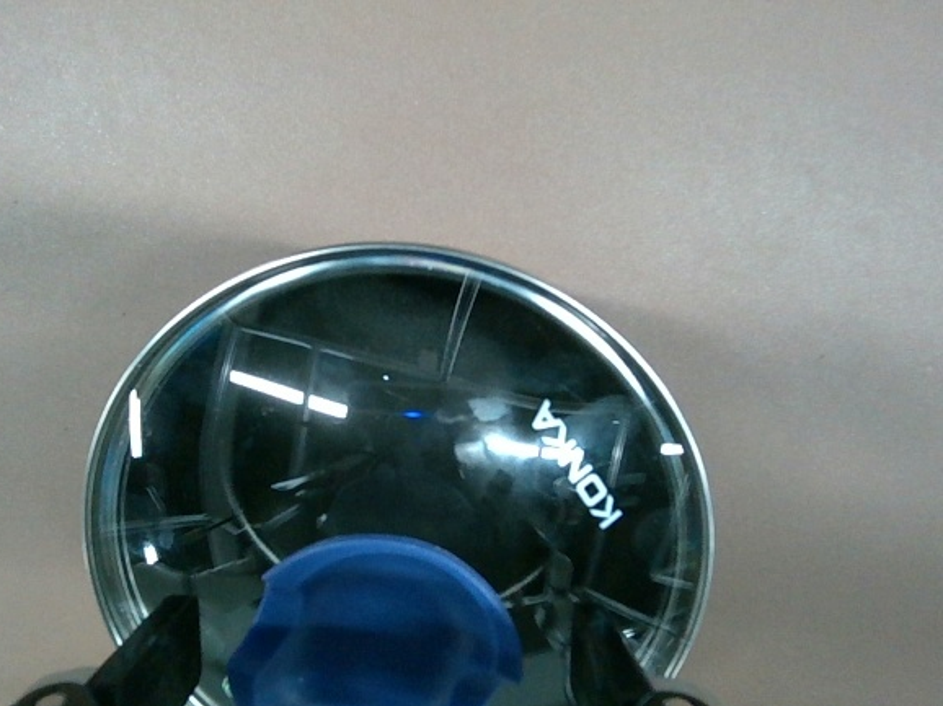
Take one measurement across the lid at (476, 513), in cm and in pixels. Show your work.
Actual span ≈ 17.0 cm
Endpoints: (87, 511), (710, 515)
Span in pixels = sqrt((710 - 87)^2 + (515 - 511)^2) = 623 px
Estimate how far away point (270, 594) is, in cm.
12.9
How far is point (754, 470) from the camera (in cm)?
24.9
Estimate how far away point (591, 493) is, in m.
0.195
